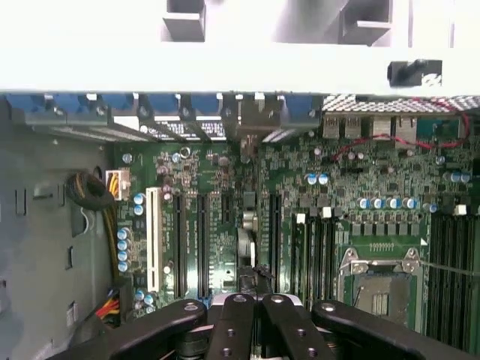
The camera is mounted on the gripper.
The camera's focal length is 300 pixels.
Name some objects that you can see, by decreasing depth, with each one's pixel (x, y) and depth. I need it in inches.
black memory slot: [317, 263], 10.1 in
black memory slot: [328, 238], 10.0 in
black memory slot: [202, 232], 10.0 in
green motherboard: [387, 229], 10.0 in
black memory slot: [274, 229], 9.9 in
blue capacitor: [148, 299], 9.9 in
blue capacitor: [465, 178], 9.9 in
black memory slot: [226, 197], 9.9 in
black memory slot: [179, 217], 9.9 in
blue capacitor: [139, 295], 9.9 in
blue capacitor: [364, 203], 9.8 in
blue capacitor: [123, 265], 9.7 in
blue capacitor: [322, 178], 9.7 in
blue capacitor: [312, 180], 9.7 in
blue capacitor: [122, 256], 9.7 in
blue capacitor: [123, 233], 9.7 in
blue capacitor: [138, 210], 9.7 in
white expansion slot: [154, 222], 9.6 in
red wire: [466, 120], 9.0 in
black cable bundle: [83, 188], 7.5 in

